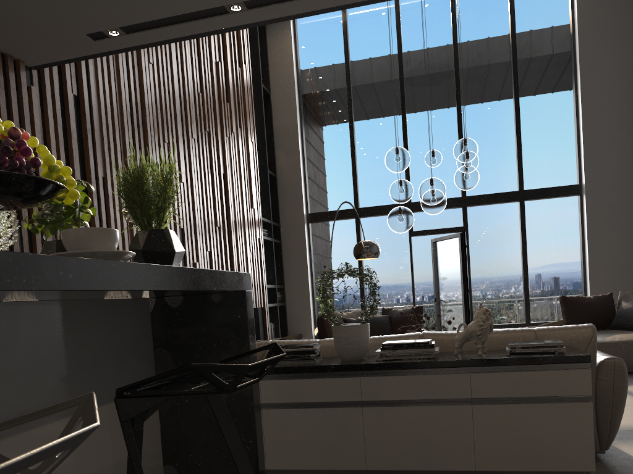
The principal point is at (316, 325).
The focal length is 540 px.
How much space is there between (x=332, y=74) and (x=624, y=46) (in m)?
4.32

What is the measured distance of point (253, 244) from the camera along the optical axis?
7.21m

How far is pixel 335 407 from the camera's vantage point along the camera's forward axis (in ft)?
9.80

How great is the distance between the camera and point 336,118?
9009 millimetres

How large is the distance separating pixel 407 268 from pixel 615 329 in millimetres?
3230

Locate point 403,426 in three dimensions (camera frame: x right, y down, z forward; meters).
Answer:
(0.47, 0.54, 2.89)

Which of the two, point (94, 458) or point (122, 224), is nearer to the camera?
point (94, 458)

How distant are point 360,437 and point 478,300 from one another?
6.27 metres

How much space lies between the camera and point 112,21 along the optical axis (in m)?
2.94

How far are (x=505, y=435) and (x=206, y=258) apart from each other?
3929 millimetres

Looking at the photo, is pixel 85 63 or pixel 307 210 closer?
pixel 85 63

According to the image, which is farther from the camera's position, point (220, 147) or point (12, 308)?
point (220, 147)

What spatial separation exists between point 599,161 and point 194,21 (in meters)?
6.90

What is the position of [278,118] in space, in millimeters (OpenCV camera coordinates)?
(-630, -3430, 8962)

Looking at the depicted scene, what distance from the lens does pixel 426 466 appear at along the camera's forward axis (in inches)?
113

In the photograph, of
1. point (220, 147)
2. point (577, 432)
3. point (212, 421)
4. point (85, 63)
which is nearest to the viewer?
point (212, 421)

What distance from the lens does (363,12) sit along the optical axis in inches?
347

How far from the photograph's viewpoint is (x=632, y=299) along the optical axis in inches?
273

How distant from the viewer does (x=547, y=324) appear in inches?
131

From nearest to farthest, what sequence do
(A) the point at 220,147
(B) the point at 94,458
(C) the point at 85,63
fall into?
1. (B) the point at 94,458
2. (C) the point at 85,63
3. (A) the point at 220,147

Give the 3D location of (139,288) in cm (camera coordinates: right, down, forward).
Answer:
(-32, -7, 97)

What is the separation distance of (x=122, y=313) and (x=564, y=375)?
2.18 metres

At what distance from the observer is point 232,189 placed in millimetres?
6598
